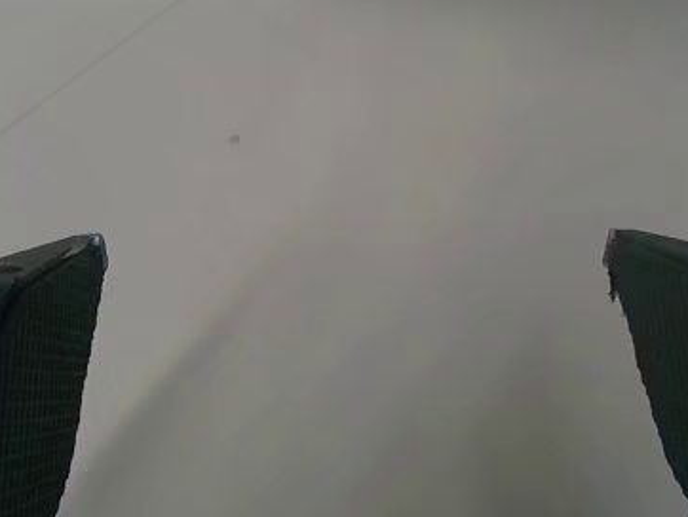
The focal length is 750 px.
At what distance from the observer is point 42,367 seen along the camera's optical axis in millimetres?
79

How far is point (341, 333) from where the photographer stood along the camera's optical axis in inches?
6.82

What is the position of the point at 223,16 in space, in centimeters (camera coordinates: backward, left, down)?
(-25.1, 4.2, -8.4)

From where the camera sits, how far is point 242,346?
17.5 cm

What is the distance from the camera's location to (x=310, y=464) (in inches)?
5.74

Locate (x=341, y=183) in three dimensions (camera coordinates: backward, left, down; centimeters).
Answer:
(-20.2, 0.1, -2.0)

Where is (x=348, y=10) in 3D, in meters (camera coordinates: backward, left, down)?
(-0.245, -0.002, -0.083)

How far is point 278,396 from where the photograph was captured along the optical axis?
0.537ft

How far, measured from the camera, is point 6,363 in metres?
0.070

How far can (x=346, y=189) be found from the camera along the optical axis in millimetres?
200

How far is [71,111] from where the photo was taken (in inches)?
9.15

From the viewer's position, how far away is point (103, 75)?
24.1cm
